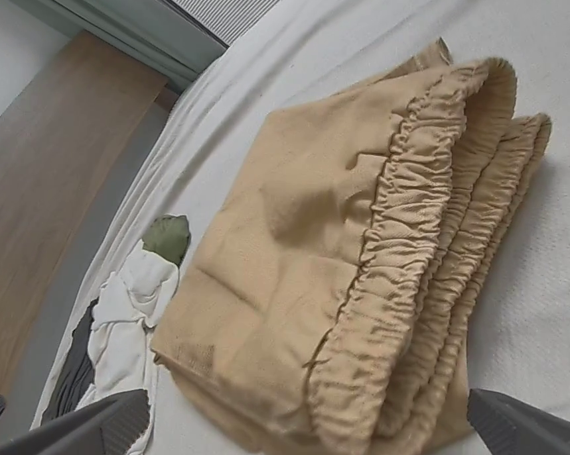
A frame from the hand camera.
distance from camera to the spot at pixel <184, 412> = 255 millimetres
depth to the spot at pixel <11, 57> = 954 millimetres
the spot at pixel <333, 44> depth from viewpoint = 364 millimetres
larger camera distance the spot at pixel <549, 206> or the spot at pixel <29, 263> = the spot at pixel <29, 263>
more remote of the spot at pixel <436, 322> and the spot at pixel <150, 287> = the spot at pixel <150, 287>
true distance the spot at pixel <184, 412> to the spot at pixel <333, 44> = 400 millimetres
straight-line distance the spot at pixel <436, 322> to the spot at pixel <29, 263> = 1037 millimetres
